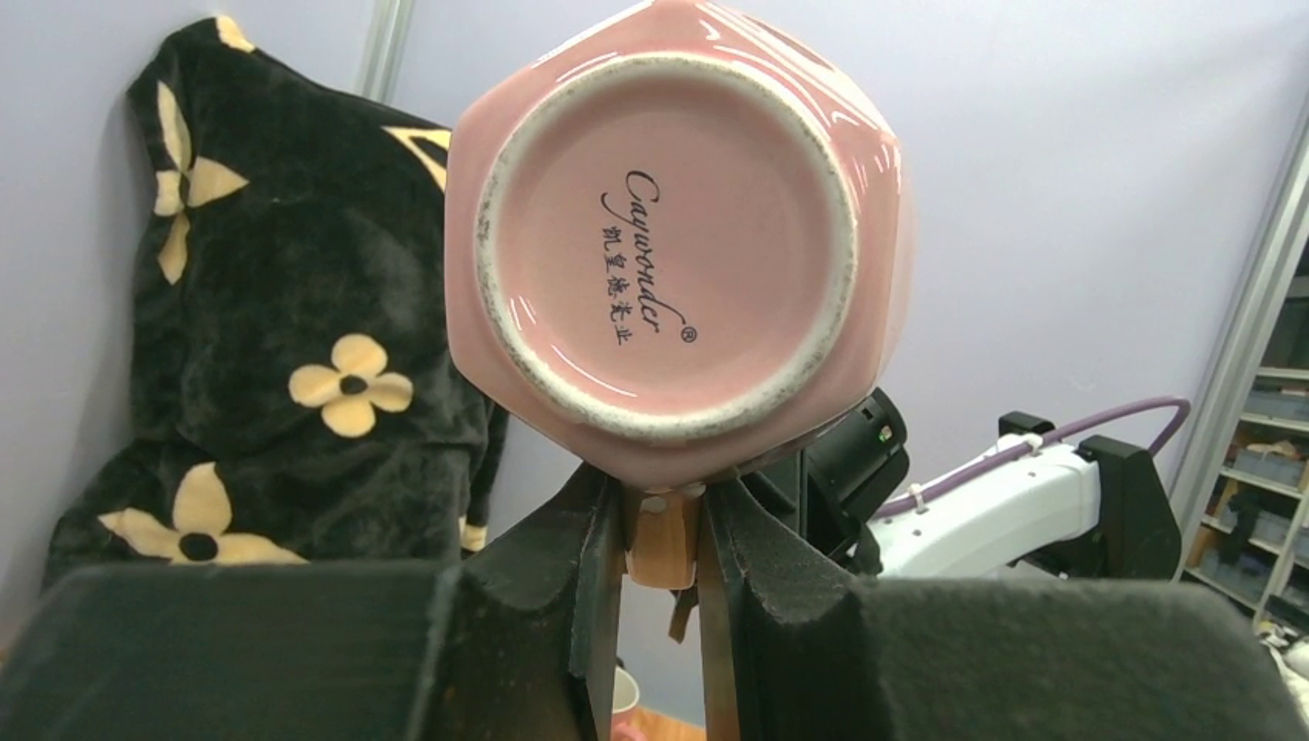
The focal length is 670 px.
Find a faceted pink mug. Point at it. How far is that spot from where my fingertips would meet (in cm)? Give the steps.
Where the fingertips would meet: at (662, 460), depth: about 14.9 cm
Faceted pink mug: at (679, 223), depth: about 8.5 cm
Ahead = object depth - fingertip depth = 8.5 - 14.9 = -6.4 cm
Right of the fingertips: about 0.2 cm
Down from the fingertips: about -3.8 cm
Distance = sqrt(ahead^2 + right^2 + down^2) = sqrt((-6.4)^2 + 0.2^2 + (-3.8)^2) = 7.4 cm
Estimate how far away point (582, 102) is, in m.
0.08
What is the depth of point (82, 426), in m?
0.60
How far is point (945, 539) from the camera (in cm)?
37.5
